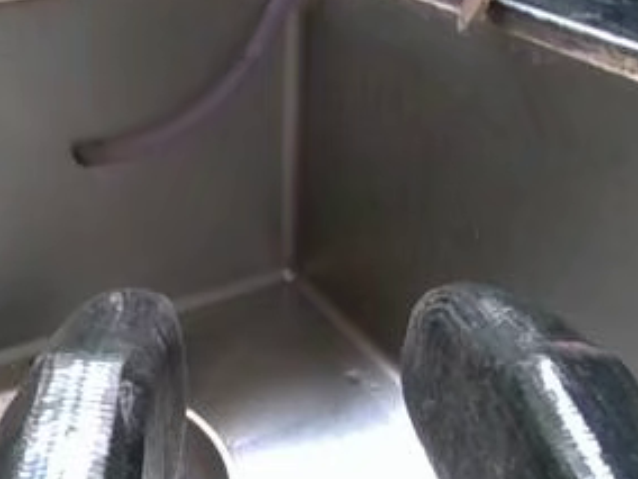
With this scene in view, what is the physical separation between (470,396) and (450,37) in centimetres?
37.1

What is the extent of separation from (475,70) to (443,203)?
7.3 cm

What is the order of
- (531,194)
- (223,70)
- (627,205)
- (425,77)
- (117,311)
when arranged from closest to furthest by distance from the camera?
(117,311), (627,205), (531,194), (425,77), (223,70)

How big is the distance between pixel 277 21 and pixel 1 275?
8.75 inches

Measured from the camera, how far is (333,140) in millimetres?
544

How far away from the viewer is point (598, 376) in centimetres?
7.4

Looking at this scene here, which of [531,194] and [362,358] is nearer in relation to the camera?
[531,194]

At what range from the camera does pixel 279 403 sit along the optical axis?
522 millimetres

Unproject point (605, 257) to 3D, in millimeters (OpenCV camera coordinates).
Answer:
(118, 8, 385)

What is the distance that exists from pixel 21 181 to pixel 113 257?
81 millimetres

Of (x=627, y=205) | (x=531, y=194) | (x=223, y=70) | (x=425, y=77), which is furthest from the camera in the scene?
(x=223, y=70)

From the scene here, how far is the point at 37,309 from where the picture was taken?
54.0 centimetres

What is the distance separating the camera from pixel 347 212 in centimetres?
55.0

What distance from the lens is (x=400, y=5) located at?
0.461 m

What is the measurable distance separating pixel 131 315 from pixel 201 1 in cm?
45.5

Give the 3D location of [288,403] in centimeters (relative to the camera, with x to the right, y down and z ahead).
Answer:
(-1.8, 9.6, 52.3)

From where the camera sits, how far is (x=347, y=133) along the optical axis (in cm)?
53.0

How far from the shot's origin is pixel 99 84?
0.502 metres

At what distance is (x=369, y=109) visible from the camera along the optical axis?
1.656ft

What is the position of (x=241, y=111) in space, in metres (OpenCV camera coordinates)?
(-0.049, -0.079, 0.560)

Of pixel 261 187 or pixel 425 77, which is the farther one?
pixel 261 187

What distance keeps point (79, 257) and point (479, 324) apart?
482 mm

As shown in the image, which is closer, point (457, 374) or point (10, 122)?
point (457, 374)
